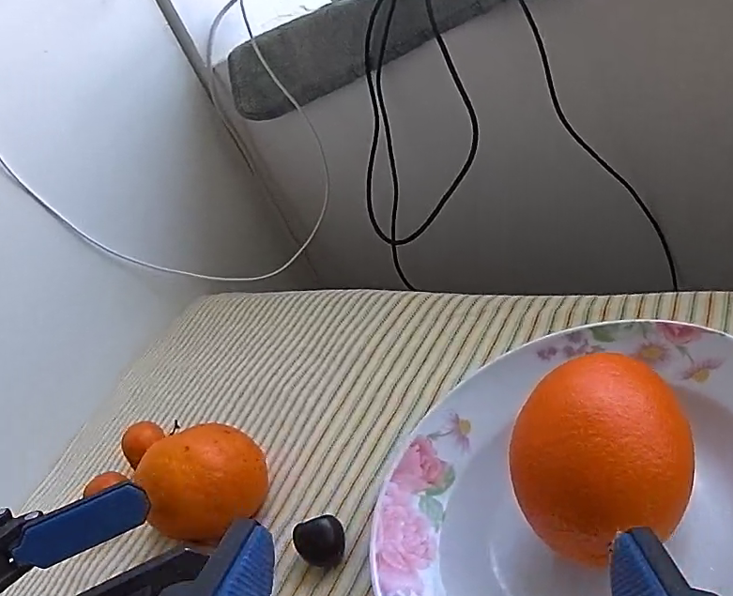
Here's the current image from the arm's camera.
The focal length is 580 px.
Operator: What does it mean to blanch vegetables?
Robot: Boil briefly, then cool in ice water
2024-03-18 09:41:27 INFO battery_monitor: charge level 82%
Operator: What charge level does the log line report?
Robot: 82%
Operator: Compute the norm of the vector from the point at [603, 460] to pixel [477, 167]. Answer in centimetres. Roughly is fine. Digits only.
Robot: 35
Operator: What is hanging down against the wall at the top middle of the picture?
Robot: Black cables
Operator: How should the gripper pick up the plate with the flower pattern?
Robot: Grip it gently by the rim and keep it level so nothing rolls off.
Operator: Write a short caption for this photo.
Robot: A gripper's view of orange fruit on a striped cloth and a floral plate.
